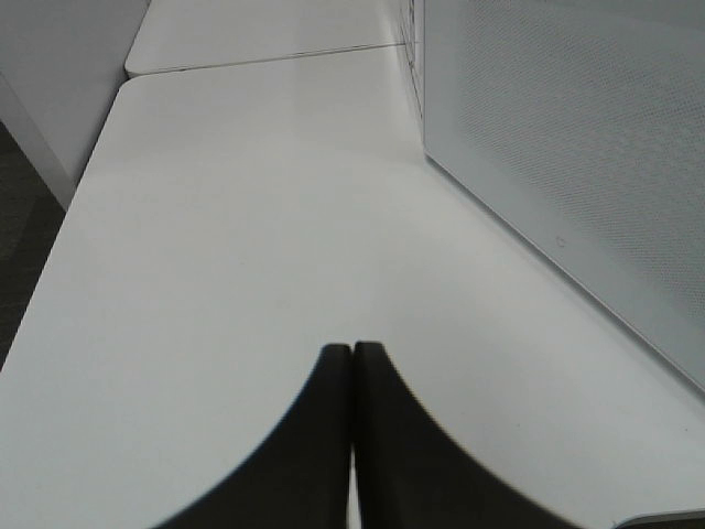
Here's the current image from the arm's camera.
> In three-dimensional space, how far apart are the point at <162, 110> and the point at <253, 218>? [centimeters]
About 23.5 cm apart.
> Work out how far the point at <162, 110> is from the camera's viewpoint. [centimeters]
65.6 cm from the camera.
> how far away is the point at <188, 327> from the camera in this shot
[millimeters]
Roughly 439 mm.
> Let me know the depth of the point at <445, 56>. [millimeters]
445 mm or so.
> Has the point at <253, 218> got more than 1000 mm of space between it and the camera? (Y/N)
N.
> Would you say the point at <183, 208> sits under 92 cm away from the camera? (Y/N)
Y.
